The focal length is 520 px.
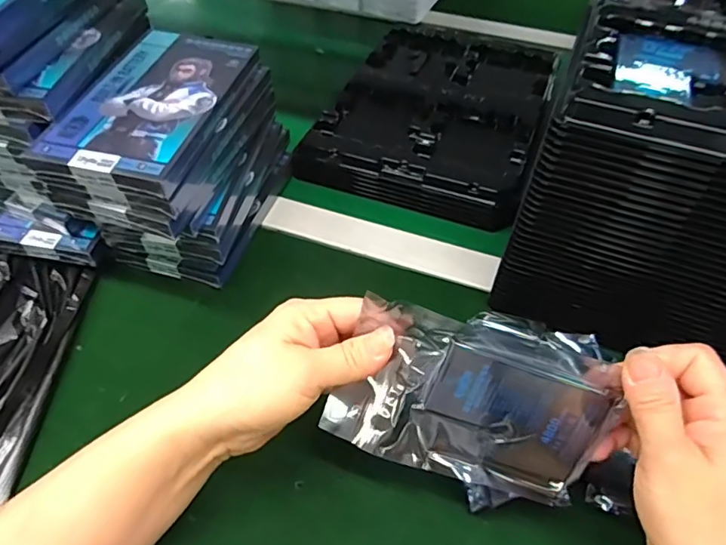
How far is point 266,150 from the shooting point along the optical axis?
46.9 cm

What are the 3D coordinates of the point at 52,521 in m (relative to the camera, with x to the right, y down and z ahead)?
(-0.147, 0.118, 0.244)

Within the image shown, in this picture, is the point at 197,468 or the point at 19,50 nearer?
the point at 197,468

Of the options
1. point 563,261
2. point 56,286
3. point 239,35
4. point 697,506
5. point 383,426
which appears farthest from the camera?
point 239,35

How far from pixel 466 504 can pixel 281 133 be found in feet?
1.174

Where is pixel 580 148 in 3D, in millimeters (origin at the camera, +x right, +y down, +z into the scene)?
(126, -72, 300)

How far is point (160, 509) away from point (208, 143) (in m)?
0.231

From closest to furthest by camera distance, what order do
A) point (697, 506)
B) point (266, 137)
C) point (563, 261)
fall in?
point (697, 506), point (563, 261), point (266, 137)

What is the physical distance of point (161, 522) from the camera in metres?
0.269

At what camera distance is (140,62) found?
0.393m

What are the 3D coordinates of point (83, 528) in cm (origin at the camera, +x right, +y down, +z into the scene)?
(-13.3, 12.2, 24.7)

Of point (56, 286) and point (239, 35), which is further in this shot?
point (239, 35)

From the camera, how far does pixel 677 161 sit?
0.930 feet

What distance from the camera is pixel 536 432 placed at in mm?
277

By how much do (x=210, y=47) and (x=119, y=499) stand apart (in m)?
0.328

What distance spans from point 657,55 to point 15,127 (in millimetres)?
429

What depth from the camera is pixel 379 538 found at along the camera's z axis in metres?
0.301

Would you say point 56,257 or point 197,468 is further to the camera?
point 56,257

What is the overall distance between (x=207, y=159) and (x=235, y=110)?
1.97 inches

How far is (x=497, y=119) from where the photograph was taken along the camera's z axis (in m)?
0.538

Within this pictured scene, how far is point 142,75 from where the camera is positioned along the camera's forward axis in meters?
0.385

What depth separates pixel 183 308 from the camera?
1.358 feet

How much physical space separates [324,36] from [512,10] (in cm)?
28.3
